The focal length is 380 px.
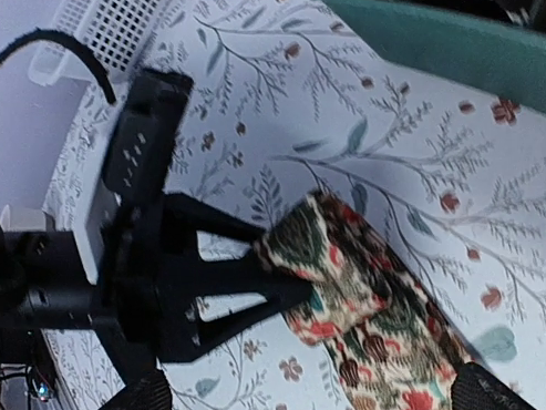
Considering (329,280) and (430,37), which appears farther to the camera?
(329,280)

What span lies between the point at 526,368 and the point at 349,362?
95 millimetres

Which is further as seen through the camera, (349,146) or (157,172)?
(349,146)

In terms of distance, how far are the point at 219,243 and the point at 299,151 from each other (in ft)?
0.330

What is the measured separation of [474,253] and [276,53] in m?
0.217

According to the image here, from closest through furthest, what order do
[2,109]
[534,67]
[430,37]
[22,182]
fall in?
[534,67], [430,37], [2,109], [22,182]

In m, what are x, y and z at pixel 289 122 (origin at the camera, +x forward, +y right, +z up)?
(0.268, 0.012, 0.059)

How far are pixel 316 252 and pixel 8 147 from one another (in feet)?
2.171

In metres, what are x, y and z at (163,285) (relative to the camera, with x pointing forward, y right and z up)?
(0.154, -0.047, -0.034)

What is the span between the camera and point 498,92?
169 mm

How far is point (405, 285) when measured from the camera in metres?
0.185

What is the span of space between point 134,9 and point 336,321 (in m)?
0.431

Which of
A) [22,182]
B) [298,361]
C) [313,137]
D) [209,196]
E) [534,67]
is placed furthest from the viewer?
[22,182]

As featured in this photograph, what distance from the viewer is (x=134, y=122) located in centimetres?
12.8

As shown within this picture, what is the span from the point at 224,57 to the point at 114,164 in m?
0.238

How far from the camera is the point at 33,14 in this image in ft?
1.673

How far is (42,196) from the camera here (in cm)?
65.9

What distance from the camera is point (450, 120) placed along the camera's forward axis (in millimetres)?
193

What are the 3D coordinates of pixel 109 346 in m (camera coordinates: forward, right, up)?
(0.150, -0.074, -0.063)

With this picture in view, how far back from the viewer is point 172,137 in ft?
0.446

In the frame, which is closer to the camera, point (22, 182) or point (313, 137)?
point (313, 137)

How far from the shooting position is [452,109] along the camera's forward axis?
0.634ft

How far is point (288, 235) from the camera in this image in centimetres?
18.1
